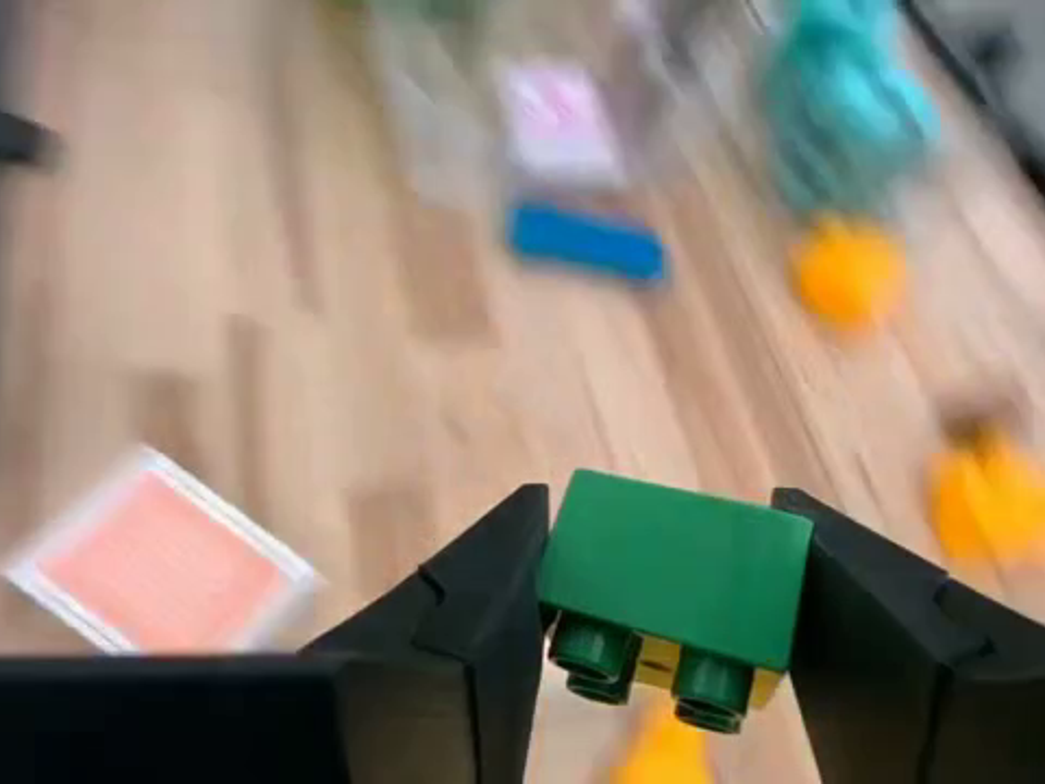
**Find the deck in the image. Is the flat blue brick located at (582, 240) to the right or left of it?**
Right

**For the green-and-yellow brick located at (673, 589) to end up at the deck, does it shift right or left?**
Left

**Suppose the deck doesn't move. Would the green-and-yellow brick located at (673, 589) have to travel farther from the camera or closer to the camera to reach it?**
Farther

**Which is it for the deck to reach the flat blue brick located at (582, 240): farther from the camera, or closer to it?**
Farther

**On screen, relative to the green-and-yellow brick located at (673, 589), is the flat blue brick located at (582, 240) up or down?**
Up

